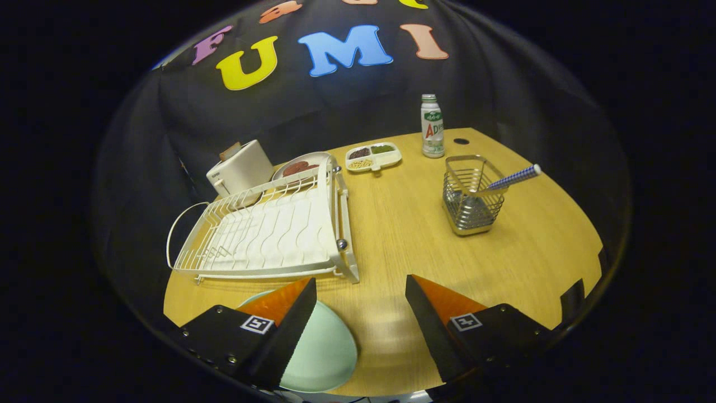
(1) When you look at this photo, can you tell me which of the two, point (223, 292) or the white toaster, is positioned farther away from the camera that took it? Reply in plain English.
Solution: The white toaster, I'd say.
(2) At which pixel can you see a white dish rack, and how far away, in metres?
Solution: (268, 235), 0.333 meters
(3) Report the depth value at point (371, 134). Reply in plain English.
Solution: 0.746 meters.
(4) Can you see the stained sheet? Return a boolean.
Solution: False
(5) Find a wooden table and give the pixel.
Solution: (403, 235)
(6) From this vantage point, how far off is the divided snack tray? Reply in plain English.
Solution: I'd say 0.482 meters.
